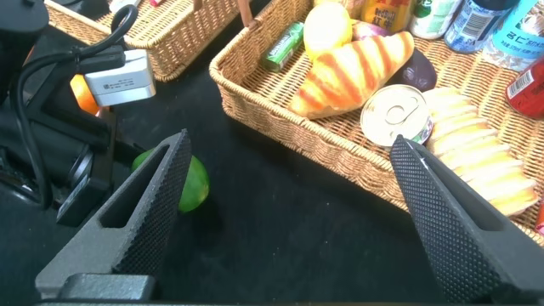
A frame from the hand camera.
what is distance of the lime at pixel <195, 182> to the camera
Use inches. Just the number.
10.4

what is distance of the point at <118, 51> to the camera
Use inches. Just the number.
7.5

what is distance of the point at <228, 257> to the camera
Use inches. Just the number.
11.2

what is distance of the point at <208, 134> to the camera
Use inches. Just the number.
13.8

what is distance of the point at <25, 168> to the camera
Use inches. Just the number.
7.6

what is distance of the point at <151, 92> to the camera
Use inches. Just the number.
7.8

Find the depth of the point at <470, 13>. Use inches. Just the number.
12.8

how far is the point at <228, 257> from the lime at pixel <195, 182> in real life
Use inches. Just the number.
3.4

